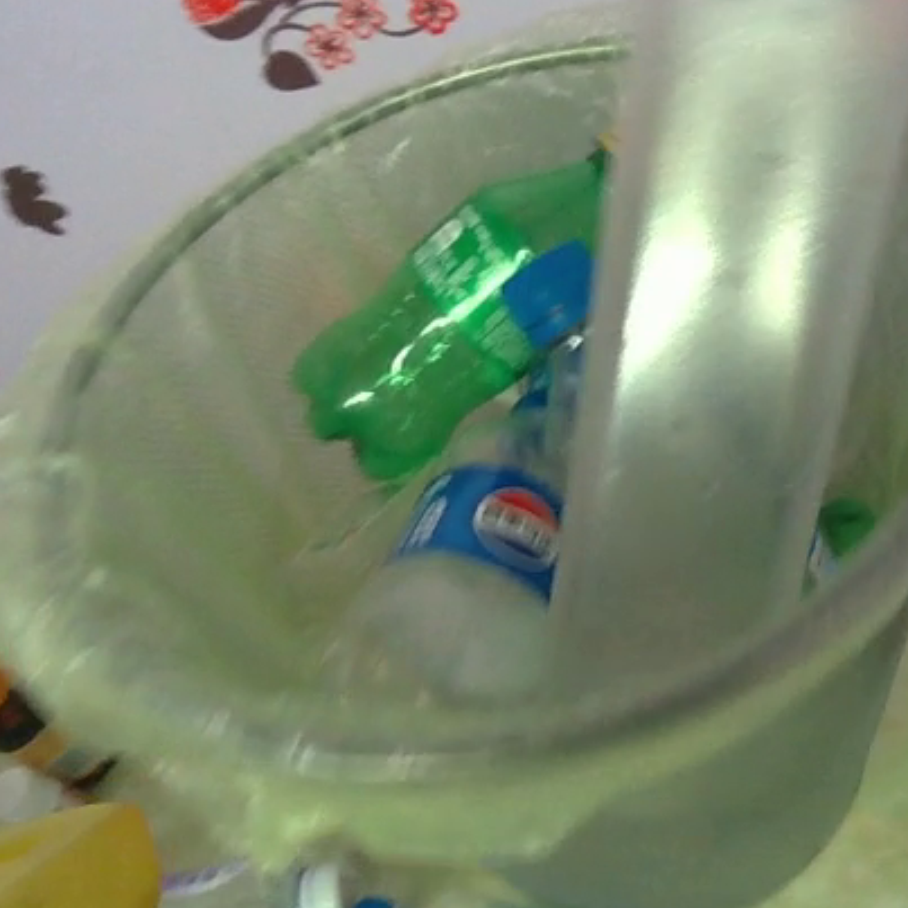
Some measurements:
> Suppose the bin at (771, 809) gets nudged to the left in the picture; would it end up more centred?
yes
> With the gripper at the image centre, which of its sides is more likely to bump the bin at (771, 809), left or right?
right
